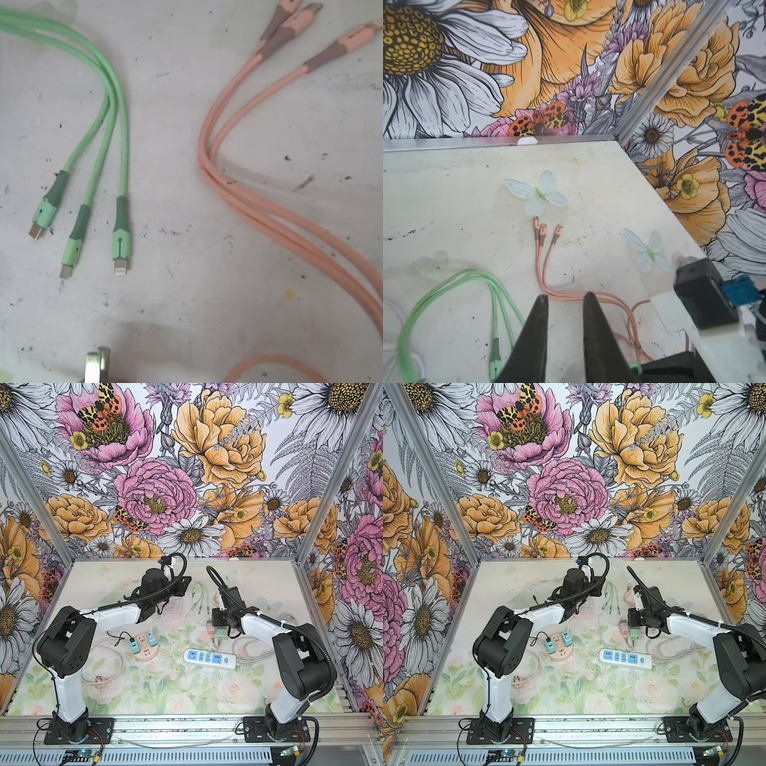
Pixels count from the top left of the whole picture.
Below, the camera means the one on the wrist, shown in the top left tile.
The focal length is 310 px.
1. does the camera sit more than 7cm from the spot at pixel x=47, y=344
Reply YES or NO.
YES.
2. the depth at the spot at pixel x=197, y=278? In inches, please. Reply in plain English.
From the viewpoint of this photo, the spot at pixel x=197, y=278 is 6.0in away.
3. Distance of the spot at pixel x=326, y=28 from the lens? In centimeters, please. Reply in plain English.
The camera is separated from the spot at pixel x=326, y=28 by 18.7cm.
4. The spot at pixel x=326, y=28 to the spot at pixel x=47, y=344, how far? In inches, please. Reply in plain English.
distance from the spot at pixel x=326, y=28 to the spot at pixel x=47, y=344 is roughly 8.4in
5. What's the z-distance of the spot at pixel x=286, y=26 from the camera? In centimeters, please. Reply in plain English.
The spot at pixel x=286, y=26 is at a depth of 18.6cm.
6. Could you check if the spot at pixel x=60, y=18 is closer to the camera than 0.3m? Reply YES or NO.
YES.
